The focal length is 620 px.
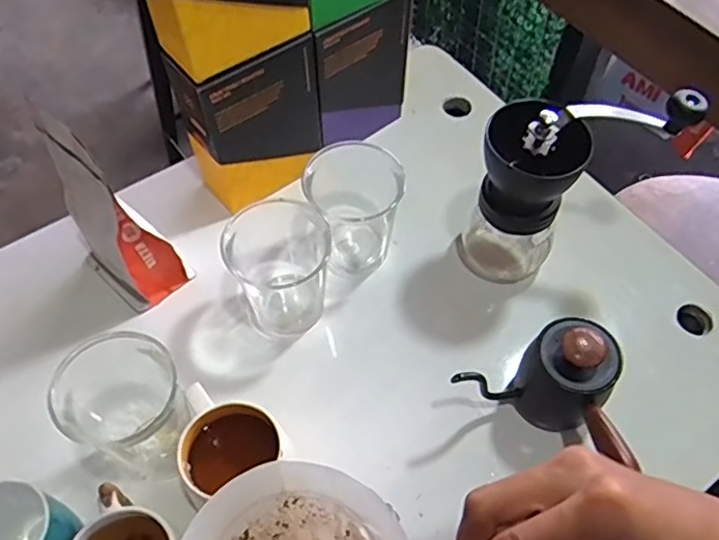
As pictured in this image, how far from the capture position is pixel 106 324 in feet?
1.964

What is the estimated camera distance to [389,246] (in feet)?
2.117

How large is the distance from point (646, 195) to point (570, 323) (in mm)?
491

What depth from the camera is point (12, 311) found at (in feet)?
1.949

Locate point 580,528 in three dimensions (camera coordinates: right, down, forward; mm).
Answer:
(89, 103, 233)

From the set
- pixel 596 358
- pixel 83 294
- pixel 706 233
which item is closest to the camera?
pixel 596 358

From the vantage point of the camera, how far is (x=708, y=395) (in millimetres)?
557

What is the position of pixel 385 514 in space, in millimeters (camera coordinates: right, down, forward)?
(15, 133, 323)

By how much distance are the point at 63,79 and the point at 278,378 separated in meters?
1.817

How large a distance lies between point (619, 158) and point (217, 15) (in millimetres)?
1237

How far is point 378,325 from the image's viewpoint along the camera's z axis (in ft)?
1.944

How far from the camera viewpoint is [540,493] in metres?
0.257

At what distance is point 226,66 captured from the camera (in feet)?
1.781

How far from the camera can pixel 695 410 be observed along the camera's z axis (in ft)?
1.815

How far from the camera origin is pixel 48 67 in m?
2.039

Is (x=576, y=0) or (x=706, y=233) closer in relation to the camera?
(x=576, y=0)

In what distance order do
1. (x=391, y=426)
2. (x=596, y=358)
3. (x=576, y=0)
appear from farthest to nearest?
(x=576, y=0)
(x=391, y=426)
(x=596, y=358)

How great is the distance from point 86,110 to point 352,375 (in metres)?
1.649

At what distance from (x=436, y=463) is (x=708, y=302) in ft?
1.063

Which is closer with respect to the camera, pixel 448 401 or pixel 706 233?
pixel 448 401

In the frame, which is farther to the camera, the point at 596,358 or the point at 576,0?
the point at 576,0

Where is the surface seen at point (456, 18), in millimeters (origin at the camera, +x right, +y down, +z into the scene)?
(216, -537, 1411)

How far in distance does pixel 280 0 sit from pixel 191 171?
0.728ft
